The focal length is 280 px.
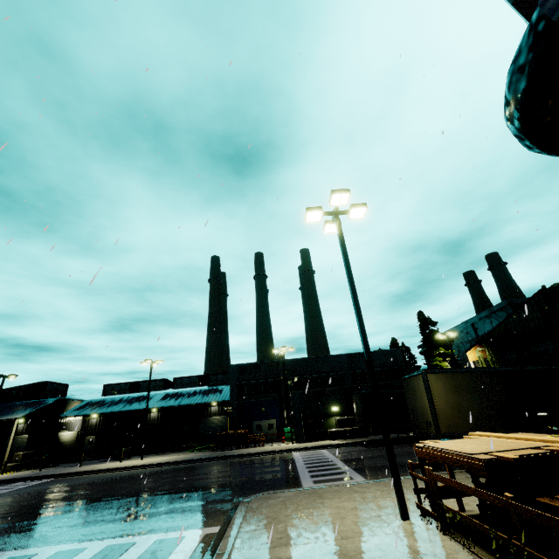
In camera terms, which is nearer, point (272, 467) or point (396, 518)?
point (396, 518)

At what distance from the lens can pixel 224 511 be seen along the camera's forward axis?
33.3 ft

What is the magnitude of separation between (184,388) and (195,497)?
3924cm

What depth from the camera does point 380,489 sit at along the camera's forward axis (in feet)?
32.2

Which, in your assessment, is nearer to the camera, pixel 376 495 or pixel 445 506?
pixel 445 506

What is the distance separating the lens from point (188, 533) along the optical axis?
8.41 m

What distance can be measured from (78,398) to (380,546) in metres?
55.7

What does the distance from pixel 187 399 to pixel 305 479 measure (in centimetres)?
3197

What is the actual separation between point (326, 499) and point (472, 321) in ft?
178

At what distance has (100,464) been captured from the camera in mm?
28750

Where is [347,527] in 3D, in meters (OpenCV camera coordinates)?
(1.68, 6.16, 6.95)

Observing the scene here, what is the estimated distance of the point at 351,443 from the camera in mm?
25000

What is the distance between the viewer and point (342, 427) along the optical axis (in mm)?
28547

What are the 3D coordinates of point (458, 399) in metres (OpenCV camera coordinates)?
(8.11, 5.46, 12.70)

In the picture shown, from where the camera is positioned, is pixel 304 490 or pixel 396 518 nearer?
pixel 396 518

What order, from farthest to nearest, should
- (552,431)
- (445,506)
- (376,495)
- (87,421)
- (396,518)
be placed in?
(87,421) > (552,431) > (376,495) > (396,518) > (445,506)

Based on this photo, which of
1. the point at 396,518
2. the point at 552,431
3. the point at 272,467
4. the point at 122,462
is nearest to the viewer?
the point at 396,518

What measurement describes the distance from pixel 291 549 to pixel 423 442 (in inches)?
164

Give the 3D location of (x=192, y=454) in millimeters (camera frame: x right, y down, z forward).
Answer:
(-8973, 18082, 28859)

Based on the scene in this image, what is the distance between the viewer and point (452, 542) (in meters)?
5.66

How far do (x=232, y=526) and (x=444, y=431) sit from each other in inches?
375

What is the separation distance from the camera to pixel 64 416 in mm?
38656

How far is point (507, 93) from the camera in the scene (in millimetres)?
4082
